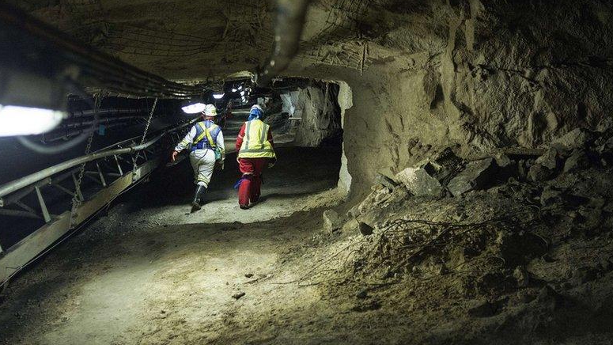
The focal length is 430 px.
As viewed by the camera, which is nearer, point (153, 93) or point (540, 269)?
point (540, 269)

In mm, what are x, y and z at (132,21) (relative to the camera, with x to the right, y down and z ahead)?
(-1966, -1702, 4757)

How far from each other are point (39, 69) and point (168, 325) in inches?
94.6

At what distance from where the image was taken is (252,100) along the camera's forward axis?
103ft

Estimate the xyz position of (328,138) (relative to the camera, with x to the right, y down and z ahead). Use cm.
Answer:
(88, -135, 1726)

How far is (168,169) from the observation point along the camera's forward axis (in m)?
14.0

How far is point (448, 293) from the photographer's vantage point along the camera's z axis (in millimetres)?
3368

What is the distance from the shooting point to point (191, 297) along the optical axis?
14.8ft

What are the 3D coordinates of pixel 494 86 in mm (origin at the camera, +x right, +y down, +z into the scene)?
(2106, -965, 4873)

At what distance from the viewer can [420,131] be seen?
5.88 m

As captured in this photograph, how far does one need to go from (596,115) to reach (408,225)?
2.33m

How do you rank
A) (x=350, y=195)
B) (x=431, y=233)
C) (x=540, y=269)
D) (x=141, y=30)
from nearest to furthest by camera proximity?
(x=540, y=269) < (x=431, y=233) < (x=141, y=30) < (x=350, y=195)

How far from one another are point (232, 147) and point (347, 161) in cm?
1178

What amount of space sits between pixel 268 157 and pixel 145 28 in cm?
434

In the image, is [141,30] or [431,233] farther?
[141,30]

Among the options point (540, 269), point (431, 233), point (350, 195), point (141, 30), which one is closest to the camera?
point (540, 269)

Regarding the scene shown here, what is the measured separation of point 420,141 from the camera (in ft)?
19.3

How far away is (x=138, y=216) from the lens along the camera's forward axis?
28.3 ft

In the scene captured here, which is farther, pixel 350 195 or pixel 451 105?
pixel 350 195

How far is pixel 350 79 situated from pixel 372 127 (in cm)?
93

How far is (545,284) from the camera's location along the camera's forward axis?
10.2 feet

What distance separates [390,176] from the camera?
632cm

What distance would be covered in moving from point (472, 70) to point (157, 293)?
4318 mm
